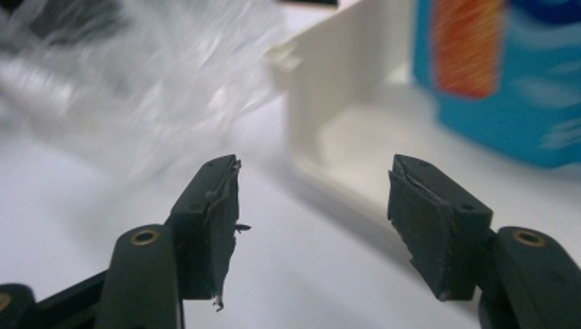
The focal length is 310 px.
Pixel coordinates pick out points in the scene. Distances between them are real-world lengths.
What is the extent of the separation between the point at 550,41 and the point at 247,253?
0.643 ft

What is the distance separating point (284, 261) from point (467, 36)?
0.552ft

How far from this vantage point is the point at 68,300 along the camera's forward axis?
6.0 centimetres

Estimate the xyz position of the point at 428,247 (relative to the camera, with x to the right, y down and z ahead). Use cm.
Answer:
(3.4, 2.1, 7.8)

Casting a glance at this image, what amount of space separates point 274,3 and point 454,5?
253 mm

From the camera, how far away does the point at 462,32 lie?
18.5 cm

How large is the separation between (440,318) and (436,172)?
0.090m

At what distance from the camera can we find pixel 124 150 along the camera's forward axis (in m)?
0.274

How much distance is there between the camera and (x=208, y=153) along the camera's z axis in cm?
25.9

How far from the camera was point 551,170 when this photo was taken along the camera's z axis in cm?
19.2

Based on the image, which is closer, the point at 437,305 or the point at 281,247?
the point at 437,305

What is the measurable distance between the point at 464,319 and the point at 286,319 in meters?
0.081

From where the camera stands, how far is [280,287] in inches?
6.51

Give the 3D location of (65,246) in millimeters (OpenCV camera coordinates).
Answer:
(-154, 56, 212)

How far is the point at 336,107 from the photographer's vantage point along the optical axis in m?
0.258

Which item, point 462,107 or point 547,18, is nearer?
point 547,18

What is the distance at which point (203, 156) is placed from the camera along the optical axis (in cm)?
25.8

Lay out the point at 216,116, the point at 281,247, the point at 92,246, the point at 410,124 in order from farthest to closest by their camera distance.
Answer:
1. the point at 216,116
2. the point at 410,124
3. the point at 92,246
4. the point at 281,247

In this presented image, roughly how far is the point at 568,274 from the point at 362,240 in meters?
0.123

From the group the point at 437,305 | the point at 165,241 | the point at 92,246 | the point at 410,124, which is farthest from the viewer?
the point at 410,124

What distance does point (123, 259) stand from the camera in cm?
6.1

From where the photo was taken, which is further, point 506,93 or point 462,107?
point 462,107

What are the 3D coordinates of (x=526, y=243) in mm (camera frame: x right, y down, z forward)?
(48, 16, 64)
